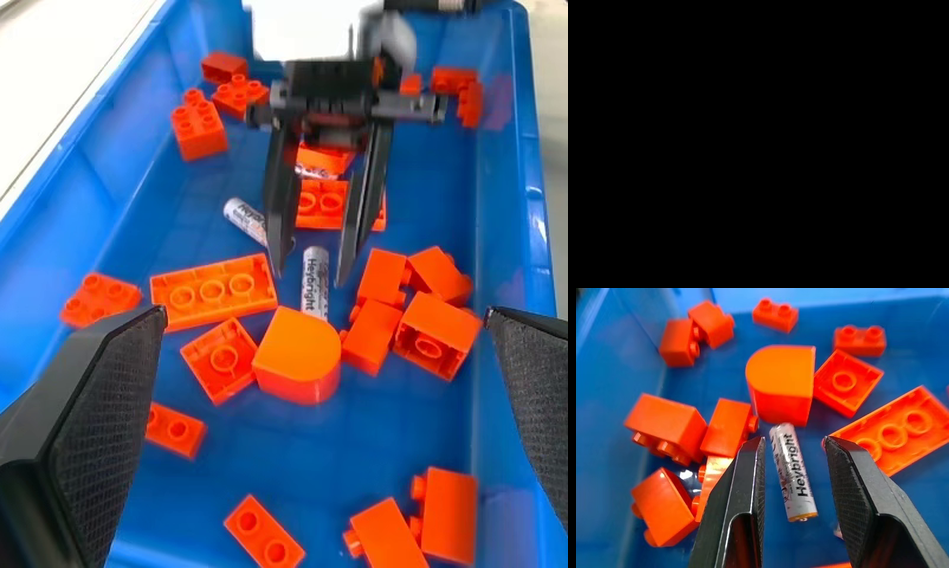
Q1. Which is nearer in depth, the point at (675, 311) or the point at (761, 407)?
A. the point at (675, 311) B. the point at (761, 407)
A1. B.

Q2. If I'm looking through this camera, how far away is the point at (631, 529)?
A. 61 mm B. 124 mm C. 14 mm D. 30 mm
A2. B.

Q3. How far does the camera sit from the point at (879, 479)?
A. 66 mm B. 34 mm
A3. A.

Q4. The rounded orange brick at pixel (781, 382) is how far from the camera?
A. 81 mm B. 126 mm
A4. B.

Q5. depth check: the point at (629, 303) vs the point at (676, 357), which is farther
A. the point at (629, 303) B. the point at (676, 357)
A5. B.

Q6. Tell me the distance from the viewpoint to the point at (725, 411).
A. 212 mm B. 138 mm
A6. B.

Q7. How distant is the point at (629, 303) from the rounded orange brick at pixel (781, 382)?
A. 217 mm B. 113 mm
A7. B.

